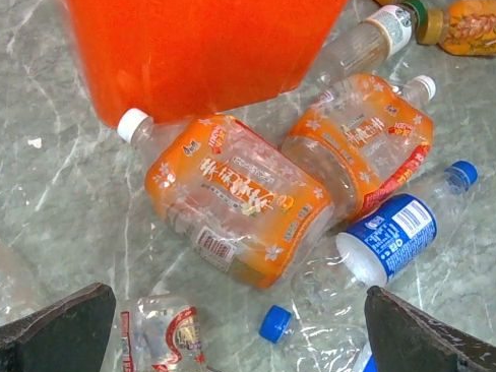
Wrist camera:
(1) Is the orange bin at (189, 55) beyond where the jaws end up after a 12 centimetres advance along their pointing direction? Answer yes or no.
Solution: yes
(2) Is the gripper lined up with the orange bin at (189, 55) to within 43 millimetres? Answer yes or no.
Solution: no
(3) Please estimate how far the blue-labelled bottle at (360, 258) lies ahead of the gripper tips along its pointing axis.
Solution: 15.9 centimetres
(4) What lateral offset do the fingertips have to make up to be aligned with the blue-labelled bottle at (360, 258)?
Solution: right 9.9 centimetres
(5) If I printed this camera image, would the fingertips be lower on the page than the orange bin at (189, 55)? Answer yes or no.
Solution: yes
